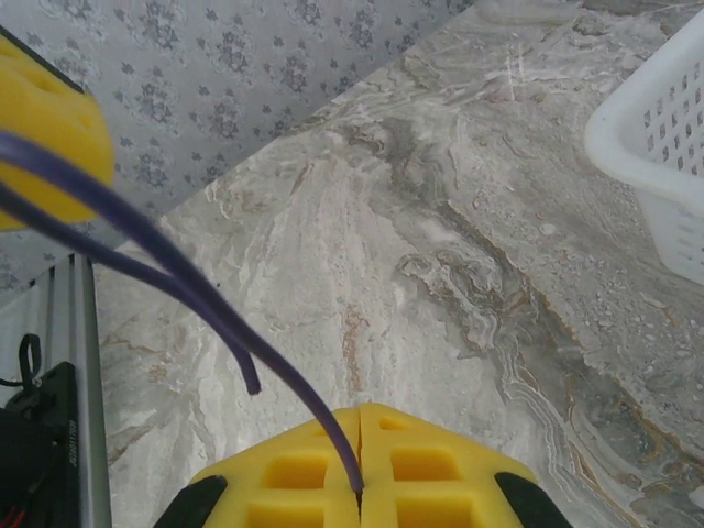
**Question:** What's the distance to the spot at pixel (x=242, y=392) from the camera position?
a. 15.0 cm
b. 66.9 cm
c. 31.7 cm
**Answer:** c

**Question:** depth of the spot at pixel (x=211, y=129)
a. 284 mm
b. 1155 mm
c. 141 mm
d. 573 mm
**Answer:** d

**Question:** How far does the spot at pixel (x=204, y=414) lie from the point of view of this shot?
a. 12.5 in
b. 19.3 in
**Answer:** a

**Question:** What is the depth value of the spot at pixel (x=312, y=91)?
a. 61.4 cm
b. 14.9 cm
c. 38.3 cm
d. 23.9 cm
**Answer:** a

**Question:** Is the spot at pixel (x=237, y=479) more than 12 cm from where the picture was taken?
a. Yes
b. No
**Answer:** b

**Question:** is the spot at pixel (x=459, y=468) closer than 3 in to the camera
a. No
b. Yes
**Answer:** b

